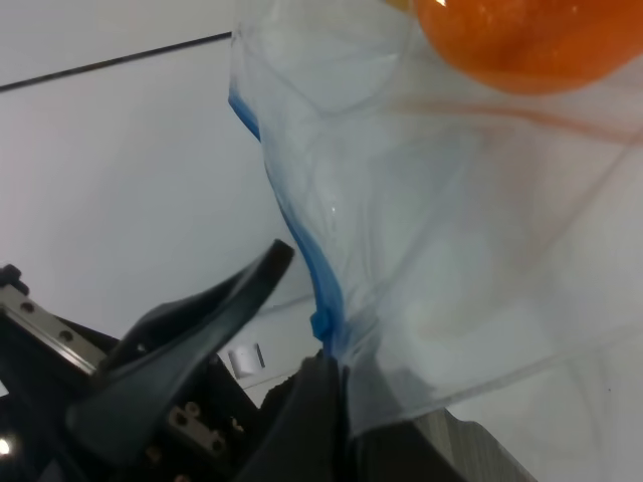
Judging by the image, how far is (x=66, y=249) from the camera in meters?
0.750

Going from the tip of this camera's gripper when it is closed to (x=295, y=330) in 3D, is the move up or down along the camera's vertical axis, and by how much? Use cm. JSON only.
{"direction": "down", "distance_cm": 14.3}

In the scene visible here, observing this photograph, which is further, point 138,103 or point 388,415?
point 138,103

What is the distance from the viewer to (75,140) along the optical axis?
71.6 cm

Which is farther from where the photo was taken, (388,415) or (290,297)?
(290,297)

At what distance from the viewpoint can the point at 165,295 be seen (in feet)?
2.615

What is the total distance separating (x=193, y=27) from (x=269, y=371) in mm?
738

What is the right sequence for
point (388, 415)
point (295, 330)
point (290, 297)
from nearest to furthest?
point (388, 415)
point (290, 297)
point (295, 330)

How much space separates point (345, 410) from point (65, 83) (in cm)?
70.2

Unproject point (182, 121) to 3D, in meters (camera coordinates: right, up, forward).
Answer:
(-0.165, 0.150, 0.734)

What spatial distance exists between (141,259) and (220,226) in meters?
0.108

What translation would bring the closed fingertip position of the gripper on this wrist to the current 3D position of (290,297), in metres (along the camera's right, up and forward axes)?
(-0.045, -0.045, 0.743)

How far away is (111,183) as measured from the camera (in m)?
0.738

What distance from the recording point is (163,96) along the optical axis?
2.368 ft

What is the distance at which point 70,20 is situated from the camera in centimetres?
68.2

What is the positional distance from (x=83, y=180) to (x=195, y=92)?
0.170 m

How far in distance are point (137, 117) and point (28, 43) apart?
137 mm

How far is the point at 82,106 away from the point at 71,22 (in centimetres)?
9.2

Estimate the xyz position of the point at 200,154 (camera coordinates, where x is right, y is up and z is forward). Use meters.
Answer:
(-0.147, 0.112, 0.750)

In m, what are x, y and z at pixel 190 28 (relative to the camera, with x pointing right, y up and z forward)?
(-0.150, 0.252, 0.709)

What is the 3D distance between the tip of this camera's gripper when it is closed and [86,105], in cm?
67.7

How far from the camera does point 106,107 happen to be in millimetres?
713

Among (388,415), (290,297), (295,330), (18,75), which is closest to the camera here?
(388,415)

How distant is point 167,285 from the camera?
2.602ft

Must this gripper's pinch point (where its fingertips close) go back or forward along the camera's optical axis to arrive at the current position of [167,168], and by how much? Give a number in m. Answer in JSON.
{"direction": "forward", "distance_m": 0.626}

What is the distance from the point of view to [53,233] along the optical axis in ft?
2.434

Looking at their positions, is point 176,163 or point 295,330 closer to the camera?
point 176,163
